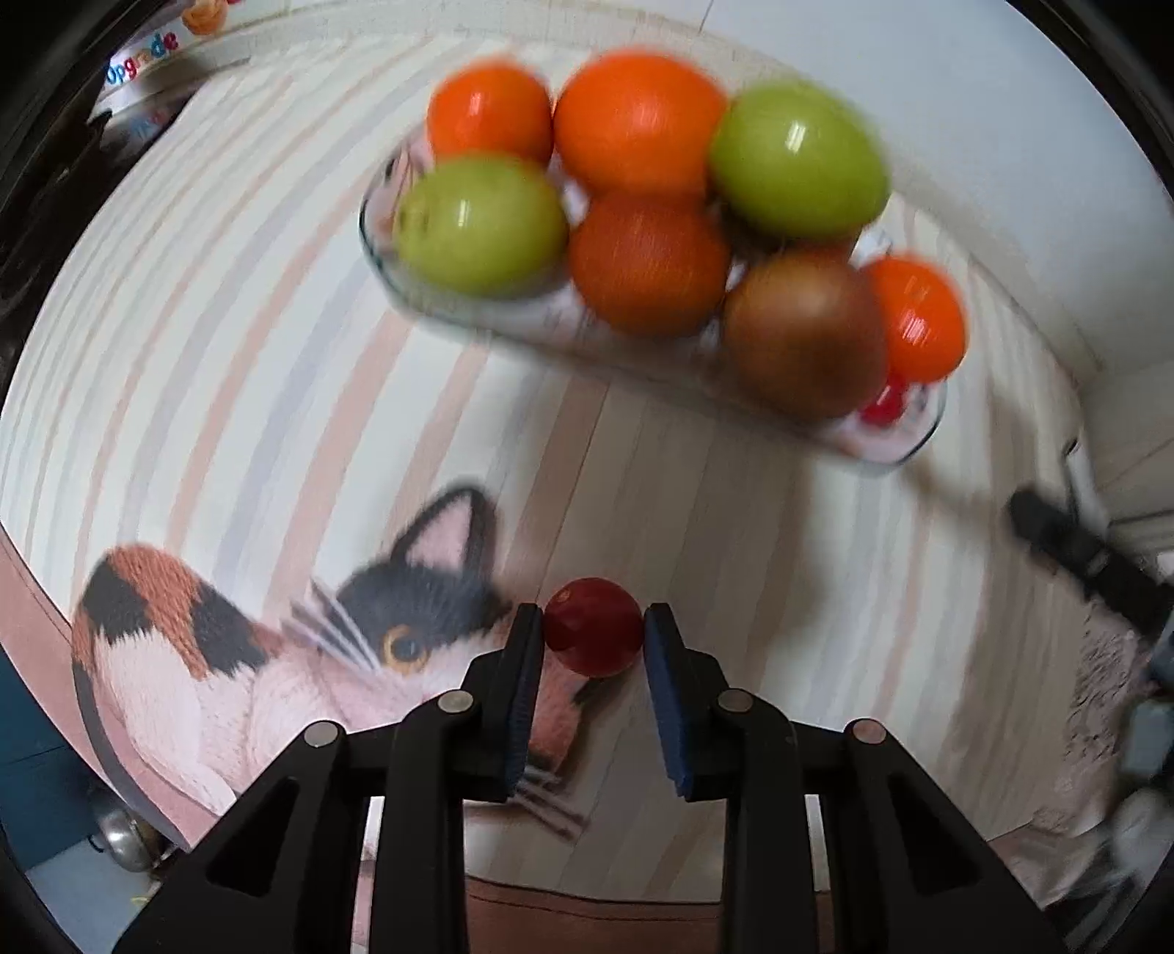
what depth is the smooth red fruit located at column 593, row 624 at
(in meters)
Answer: 0.118 meters.
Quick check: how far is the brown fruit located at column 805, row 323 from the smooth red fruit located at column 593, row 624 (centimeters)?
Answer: 10.5 centimeters.
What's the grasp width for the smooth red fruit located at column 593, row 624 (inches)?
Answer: 1.2 inches.
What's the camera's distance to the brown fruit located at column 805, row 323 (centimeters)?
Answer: 11.4 centimeters.
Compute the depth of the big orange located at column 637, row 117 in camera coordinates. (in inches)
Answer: 4.3 inches.
